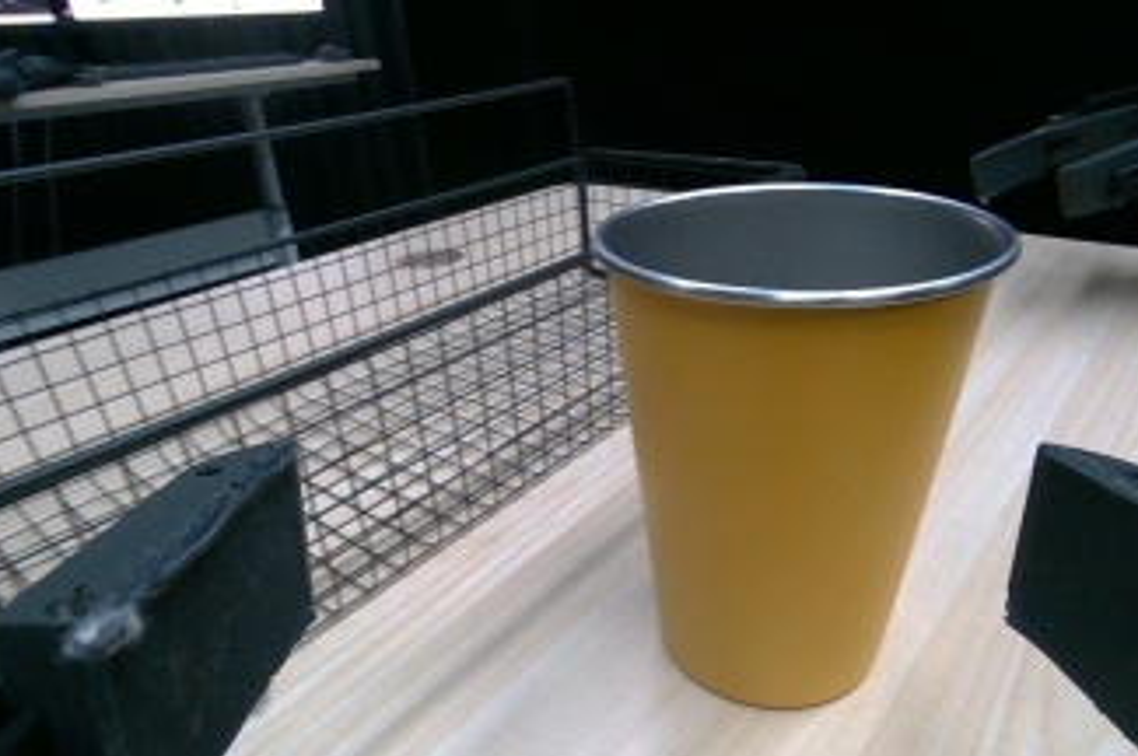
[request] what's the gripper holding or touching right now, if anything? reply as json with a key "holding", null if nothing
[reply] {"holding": null}
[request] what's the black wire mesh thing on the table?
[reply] it's a wire basket.
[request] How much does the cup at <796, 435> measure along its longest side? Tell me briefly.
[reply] 12.2 cm end to end.
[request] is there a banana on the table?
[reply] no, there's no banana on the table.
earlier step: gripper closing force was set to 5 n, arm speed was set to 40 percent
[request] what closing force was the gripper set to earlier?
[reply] the gripper's closing force was set to 5 n.
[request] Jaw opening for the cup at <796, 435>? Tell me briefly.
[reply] Roughly 6.8 cm.
